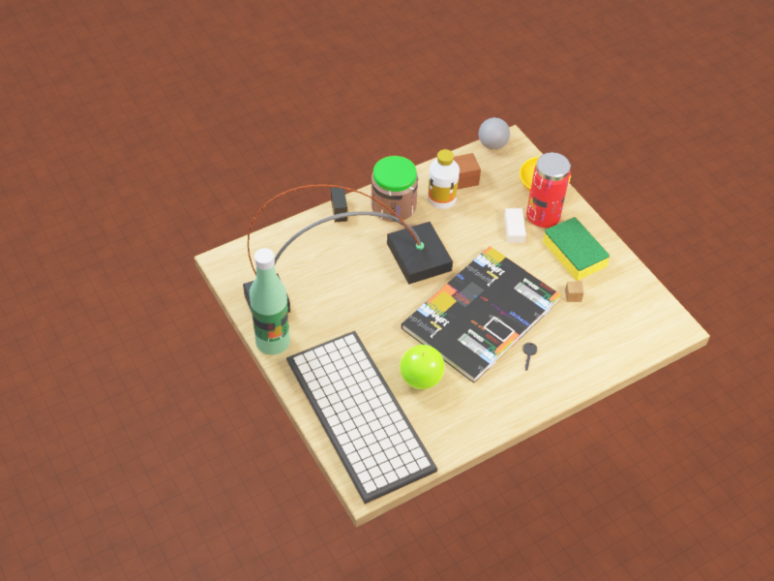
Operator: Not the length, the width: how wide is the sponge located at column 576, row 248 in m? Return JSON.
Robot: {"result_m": 0.08}
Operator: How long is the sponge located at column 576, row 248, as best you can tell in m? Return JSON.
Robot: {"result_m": 0.12}
